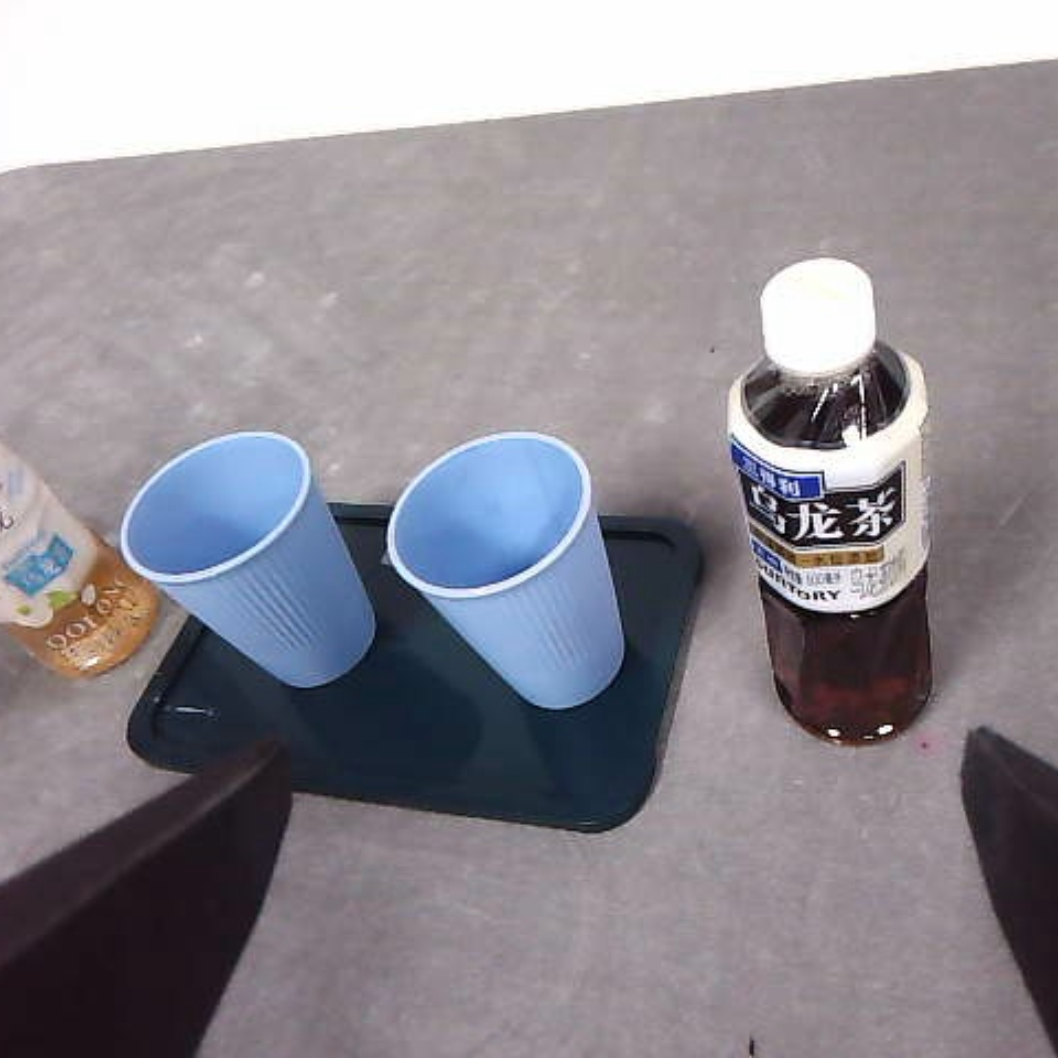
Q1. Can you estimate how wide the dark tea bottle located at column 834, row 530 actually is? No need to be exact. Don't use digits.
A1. Two inches

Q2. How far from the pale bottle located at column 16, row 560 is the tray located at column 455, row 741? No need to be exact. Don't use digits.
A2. Eight inches

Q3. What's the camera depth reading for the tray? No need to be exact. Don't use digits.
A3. Seventeen inches

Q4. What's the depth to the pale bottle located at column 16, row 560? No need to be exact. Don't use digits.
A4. Eighteen inches

